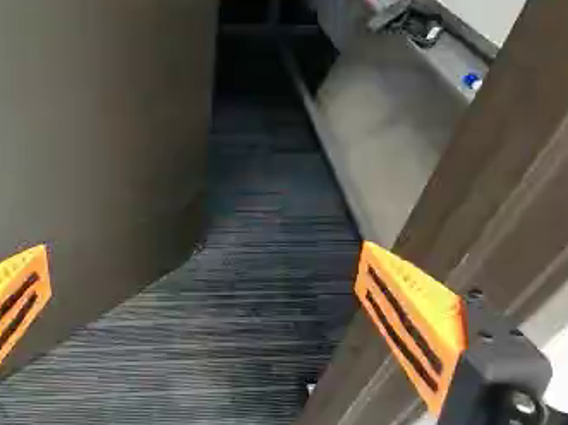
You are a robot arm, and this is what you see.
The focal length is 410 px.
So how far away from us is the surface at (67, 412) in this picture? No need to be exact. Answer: 87 centimeters
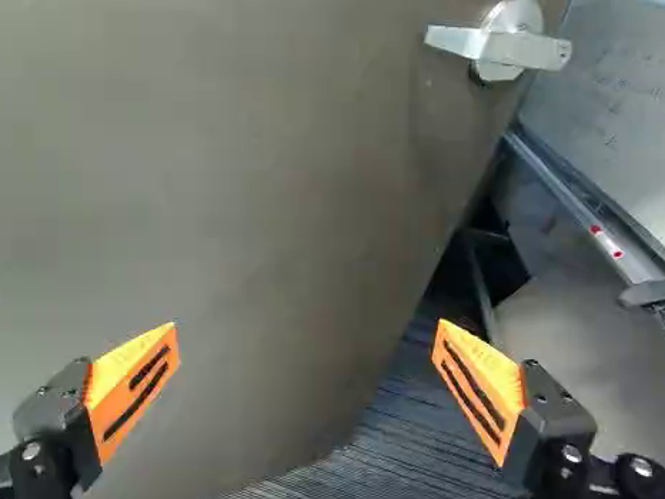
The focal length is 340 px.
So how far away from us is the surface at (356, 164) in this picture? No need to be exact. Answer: 40 centimeters
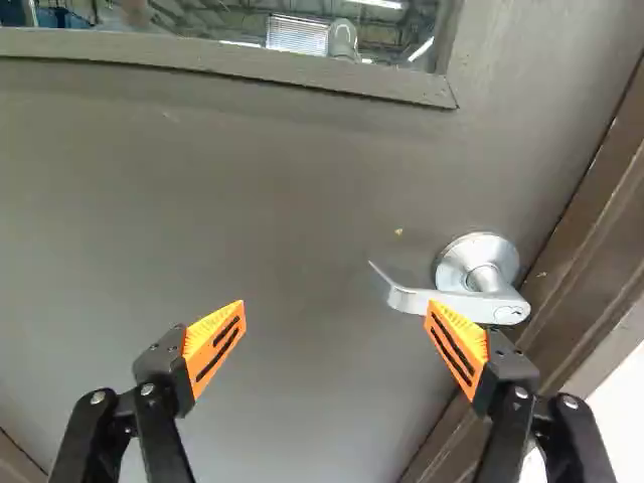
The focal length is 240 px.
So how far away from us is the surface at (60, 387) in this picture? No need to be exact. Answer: 40 centimeters
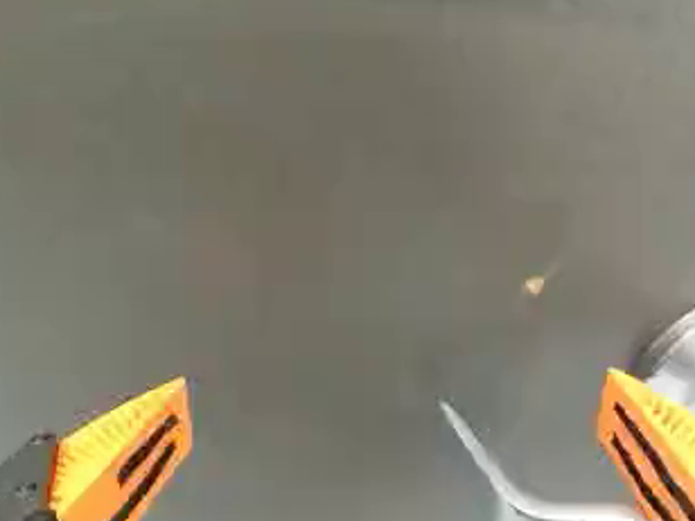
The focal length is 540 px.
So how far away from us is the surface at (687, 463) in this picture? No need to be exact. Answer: 13 centimeters
